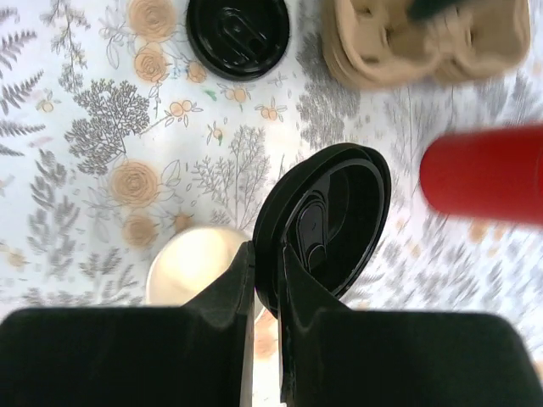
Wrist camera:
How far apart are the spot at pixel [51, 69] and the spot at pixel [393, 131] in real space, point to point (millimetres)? Estimated: 335 millimetres.
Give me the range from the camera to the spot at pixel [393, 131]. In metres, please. Around 0.38 metres.
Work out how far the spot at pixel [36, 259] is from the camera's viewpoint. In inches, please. 11 inches.
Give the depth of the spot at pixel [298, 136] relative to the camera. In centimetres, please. It's 34 centimetres away.
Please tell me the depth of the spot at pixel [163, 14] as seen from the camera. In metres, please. Approximately 0.29 metres.
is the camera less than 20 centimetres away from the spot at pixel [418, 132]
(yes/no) No.
